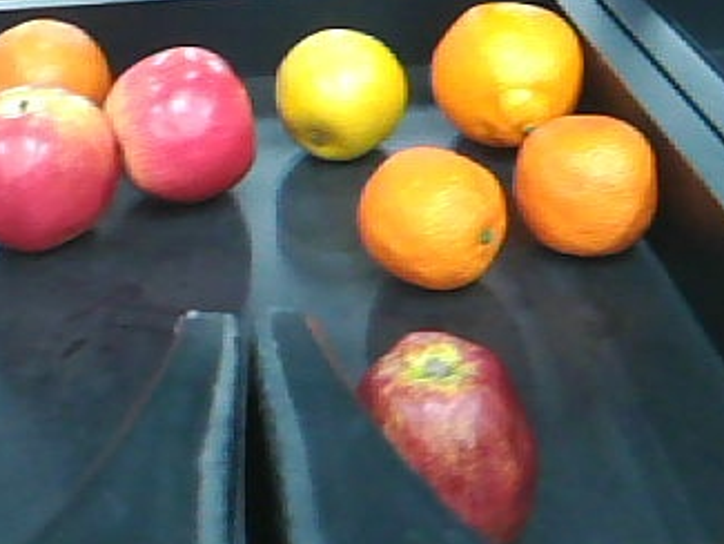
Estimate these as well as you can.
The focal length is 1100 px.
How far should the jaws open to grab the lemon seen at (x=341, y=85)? approximately 8.2 centimetres
